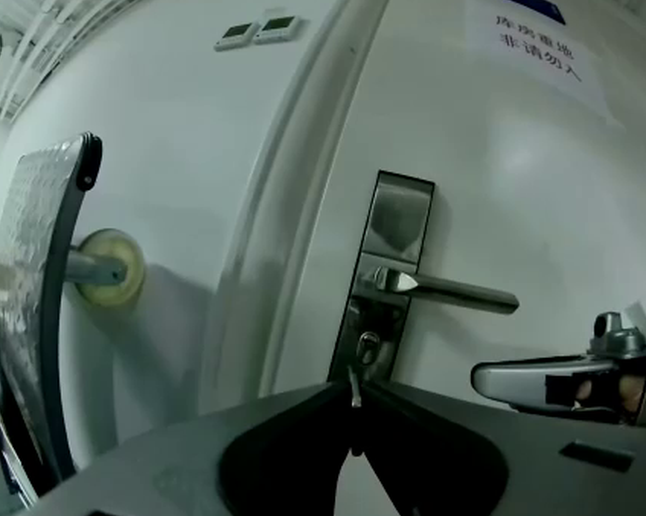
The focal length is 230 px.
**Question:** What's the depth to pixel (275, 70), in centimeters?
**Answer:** 34.7

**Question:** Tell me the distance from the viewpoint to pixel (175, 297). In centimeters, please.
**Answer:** 33.4

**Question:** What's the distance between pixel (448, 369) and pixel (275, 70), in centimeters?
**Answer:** 52.8

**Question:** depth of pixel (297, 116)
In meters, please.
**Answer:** 0.304

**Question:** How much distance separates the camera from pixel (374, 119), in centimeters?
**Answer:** 27.2

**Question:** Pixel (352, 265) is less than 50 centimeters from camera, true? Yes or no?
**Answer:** yes

